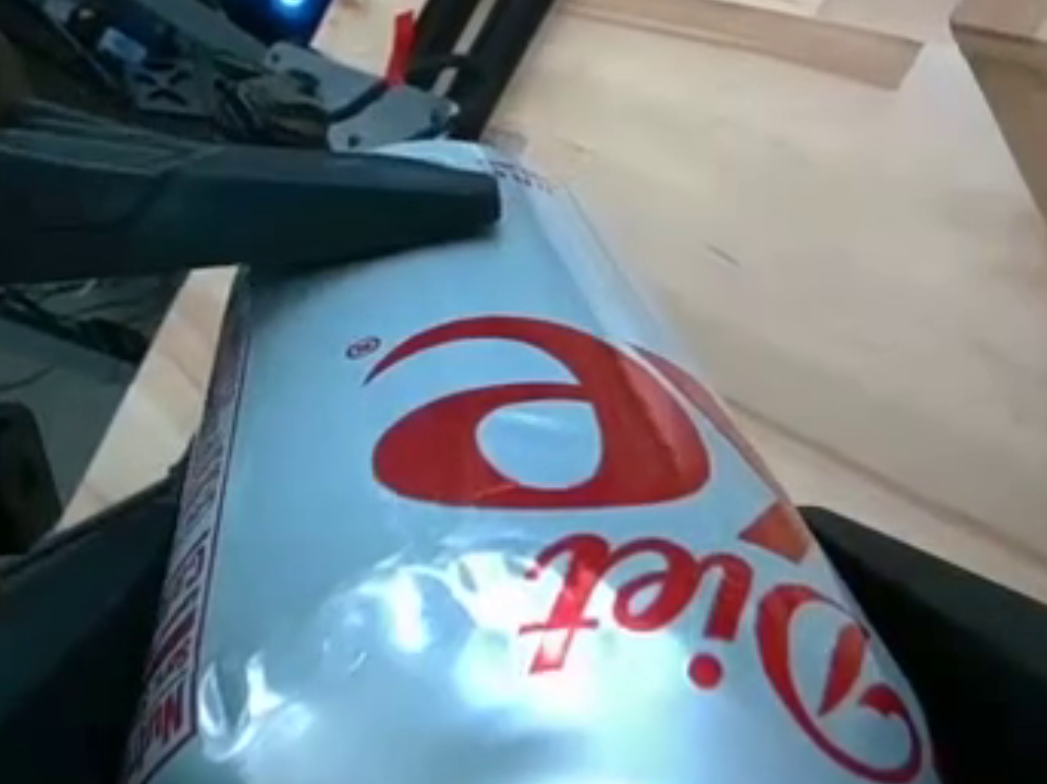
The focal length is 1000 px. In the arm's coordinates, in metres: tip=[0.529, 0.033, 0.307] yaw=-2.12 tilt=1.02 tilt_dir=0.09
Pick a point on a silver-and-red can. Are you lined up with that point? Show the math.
Silver-and-red can: pixel (532, 718)
Where the gripper would land if lowered vertically: (511, 555)
Gap right in the picture ≈ 0.029 m
Gap up in the picture ≈ -0.020 m
Picture right, in the arm's axes = (cos(yaw), sin(yaw)) = (cos(-2.12), sin(-2.12)) = (-0.522, -0.853)
Picture up, in the arm's axes = (-sin(yaw), cos(yaw)) = (0.853, -0.522)
Move = gap right × picture right + gap up × picture up = 0.029 × (-0.522, -0.853) + (-0.020) × (0.853, -0.522) = (-0.032, -0.014) m
Target = tip + move = (0.529, 0.033) + (-0.032, -0.014) = (0.497, 0.019) m
Length of the move = √((-0.032)² + (-0.014)²) = 0.035 m
Lined up (within 0.02 m)? 0.035 ≥ 0.02, so no
